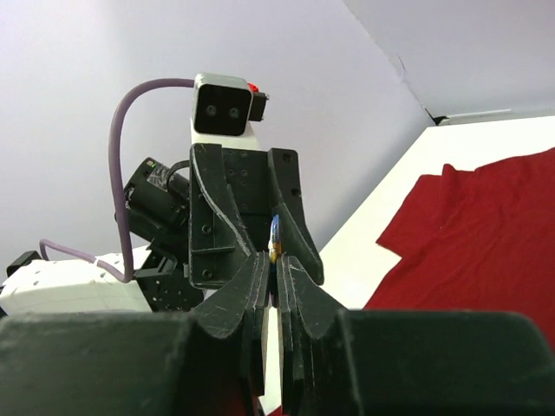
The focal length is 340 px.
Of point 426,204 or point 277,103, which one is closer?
point 426,204

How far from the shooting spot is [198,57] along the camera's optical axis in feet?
2.315

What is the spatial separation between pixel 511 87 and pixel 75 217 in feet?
2.961

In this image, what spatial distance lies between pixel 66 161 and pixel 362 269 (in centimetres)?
61.7

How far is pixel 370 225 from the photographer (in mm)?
734

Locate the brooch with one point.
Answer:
(275,235)

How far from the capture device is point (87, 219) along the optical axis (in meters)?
0.699

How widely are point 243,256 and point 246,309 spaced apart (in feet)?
0.356

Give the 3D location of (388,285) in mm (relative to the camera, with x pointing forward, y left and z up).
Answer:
(564, -188, -131)

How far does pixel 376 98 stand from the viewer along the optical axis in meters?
0.835

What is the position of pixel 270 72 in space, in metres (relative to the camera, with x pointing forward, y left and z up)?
(0.754, 0.012, 0.298)

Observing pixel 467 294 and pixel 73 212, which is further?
pixel 73 212

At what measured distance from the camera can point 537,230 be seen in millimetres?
444

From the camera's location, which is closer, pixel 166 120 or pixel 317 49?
pixel 166 120

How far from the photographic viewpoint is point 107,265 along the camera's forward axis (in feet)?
1.224

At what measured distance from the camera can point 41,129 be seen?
0.647 meters

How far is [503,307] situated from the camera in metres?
0.405

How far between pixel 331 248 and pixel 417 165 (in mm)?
269
